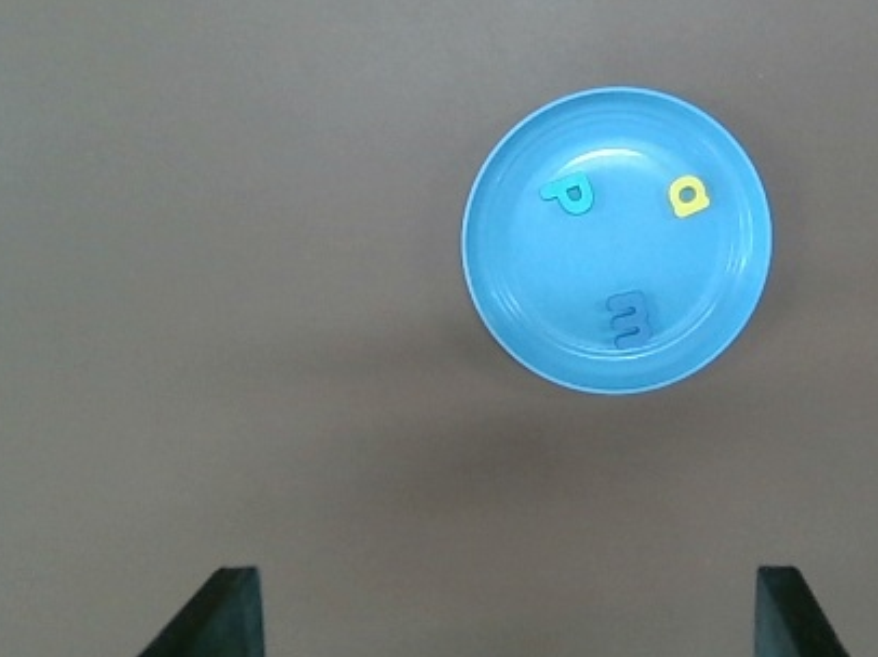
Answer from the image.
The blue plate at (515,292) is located 15.2 in from the end effector's fingertips.
